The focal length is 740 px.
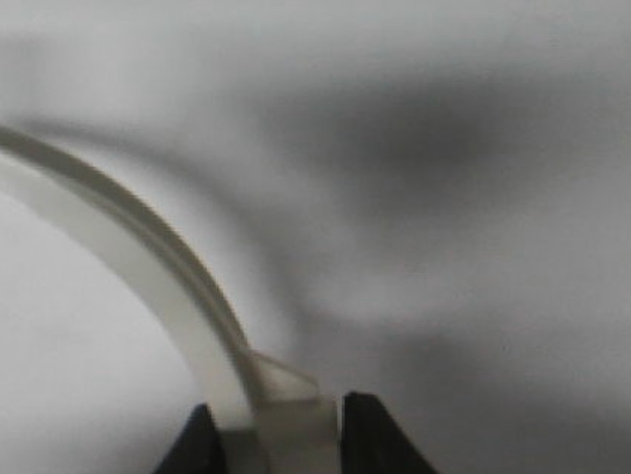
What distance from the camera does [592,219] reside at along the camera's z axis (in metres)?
0.15

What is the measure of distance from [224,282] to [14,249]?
0.04 m

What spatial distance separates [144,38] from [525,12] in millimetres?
76

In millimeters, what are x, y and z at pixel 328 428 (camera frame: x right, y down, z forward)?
(2, 28, 109)

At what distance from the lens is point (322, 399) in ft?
0.36

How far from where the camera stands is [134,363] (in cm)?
15.2

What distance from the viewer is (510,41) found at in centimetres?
15.2

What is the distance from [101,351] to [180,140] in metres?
0.05

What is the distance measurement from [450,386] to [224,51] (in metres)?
0.08

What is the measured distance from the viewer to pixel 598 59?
0.15m

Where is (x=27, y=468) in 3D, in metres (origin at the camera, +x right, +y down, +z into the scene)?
(-0.061, 0.049, 0.153)

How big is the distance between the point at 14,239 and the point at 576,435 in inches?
4.88

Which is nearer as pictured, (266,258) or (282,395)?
(282,395)

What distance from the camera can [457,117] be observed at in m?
0.15

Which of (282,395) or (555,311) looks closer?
(282,395)

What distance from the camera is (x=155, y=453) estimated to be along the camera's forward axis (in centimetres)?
15.4

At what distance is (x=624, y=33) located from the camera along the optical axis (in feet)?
0.50

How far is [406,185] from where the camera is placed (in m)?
0.15

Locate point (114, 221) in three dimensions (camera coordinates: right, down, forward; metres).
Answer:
(-0.027, -0.002, 0.099)

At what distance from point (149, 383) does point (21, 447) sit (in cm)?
3.0

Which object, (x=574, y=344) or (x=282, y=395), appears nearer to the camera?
(x=282, y=395)
